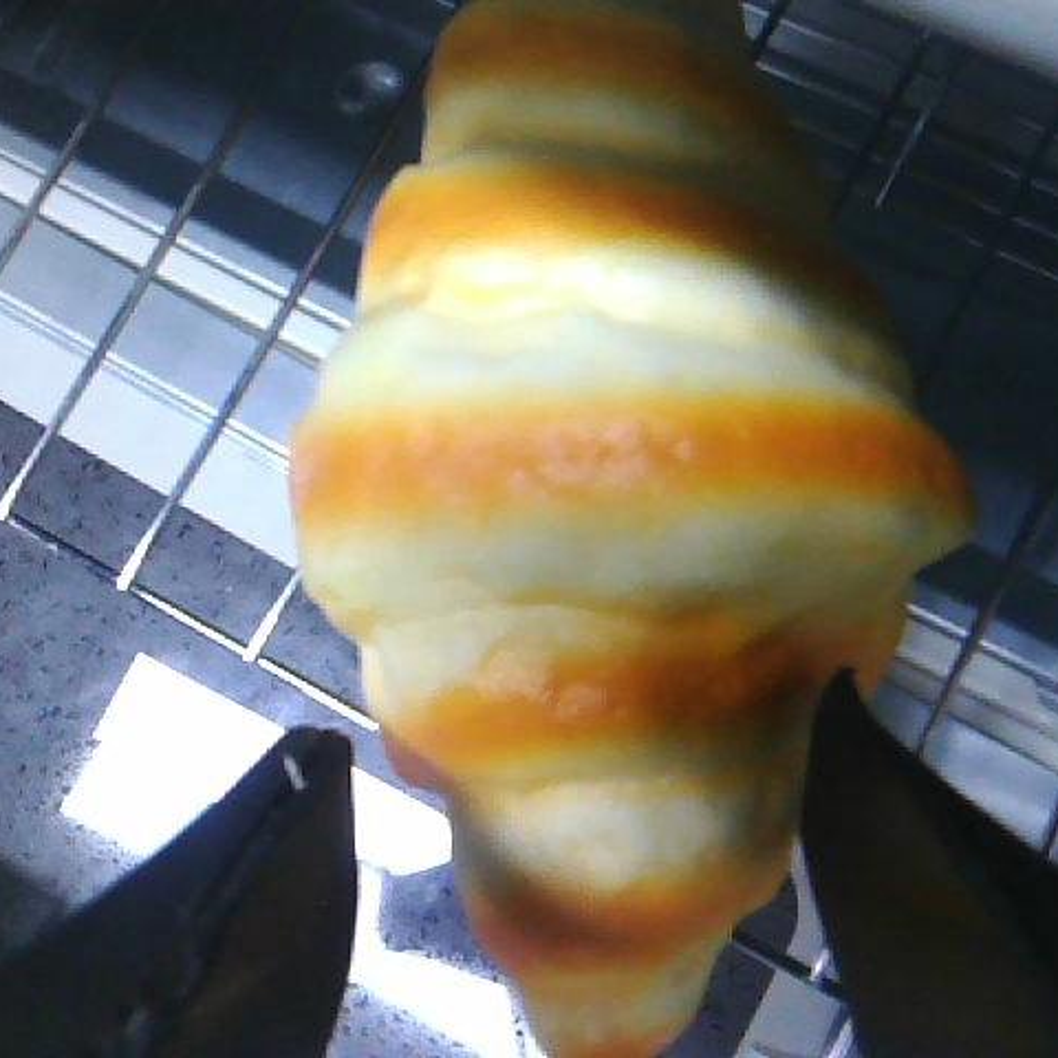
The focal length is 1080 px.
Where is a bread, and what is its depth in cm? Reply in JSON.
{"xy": [620, 483], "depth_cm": 10.5}
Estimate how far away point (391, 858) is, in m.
0.226
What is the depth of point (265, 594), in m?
0.241
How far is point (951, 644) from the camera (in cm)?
19.2
